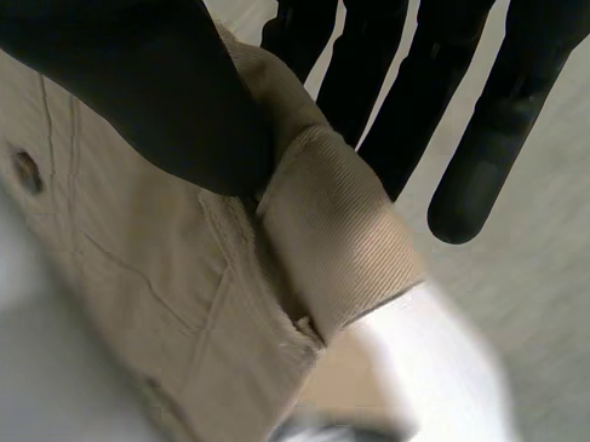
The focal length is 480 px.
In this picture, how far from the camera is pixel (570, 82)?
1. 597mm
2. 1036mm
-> 1
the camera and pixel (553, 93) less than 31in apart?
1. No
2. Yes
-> 2
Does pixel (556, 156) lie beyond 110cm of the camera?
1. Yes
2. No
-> 2
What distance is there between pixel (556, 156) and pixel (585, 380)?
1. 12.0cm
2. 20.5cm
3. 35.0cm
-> 3
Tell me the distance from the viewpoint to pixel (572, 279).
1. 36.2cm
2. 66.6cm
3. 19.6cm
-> 2
